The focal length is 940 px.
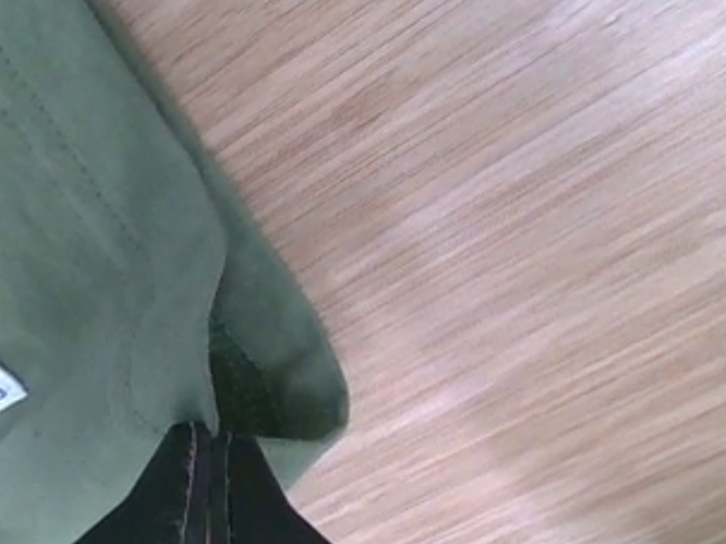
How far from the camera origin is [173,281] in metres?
0.17

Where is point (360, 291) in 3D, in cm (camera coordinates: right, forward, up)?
(-0.1, 17.2, -0.4)

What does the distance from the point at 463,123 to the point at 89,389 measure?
84 mm

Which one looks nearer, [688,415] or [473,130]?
[473,130]

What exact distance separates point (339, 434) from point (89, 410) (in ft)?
0.16

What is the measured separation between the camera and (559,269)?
172 millimetres

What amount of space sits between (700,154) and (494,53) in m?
0.04

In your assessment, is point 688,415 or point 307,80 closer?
point 307,80

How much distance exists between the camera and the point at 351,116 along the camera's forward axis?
15.9cm

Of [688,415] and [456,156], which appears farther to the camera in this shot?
[688,415]

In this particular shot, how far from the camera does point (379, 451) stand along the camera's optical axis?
0.19 m

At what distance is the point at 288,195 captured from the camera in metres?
0.16

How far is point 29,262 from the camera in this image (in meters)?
0.16

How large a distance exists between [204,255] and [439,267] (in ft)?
0.14

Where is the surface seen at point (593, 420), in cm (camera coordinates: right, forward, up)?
(4.4, 18.6, -2.9)

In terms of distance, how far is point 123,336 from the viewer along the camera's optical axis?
17.0 centimetres

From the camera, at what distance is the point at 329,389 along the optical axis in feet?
0.57

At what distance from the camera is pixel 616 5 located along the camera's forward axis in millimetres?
154

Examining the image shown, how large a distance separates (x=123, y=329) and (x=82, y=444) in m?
0.03

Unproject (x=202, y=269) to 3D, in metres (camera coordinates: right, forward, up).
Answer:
(-0.029, 0.165, 0.000)
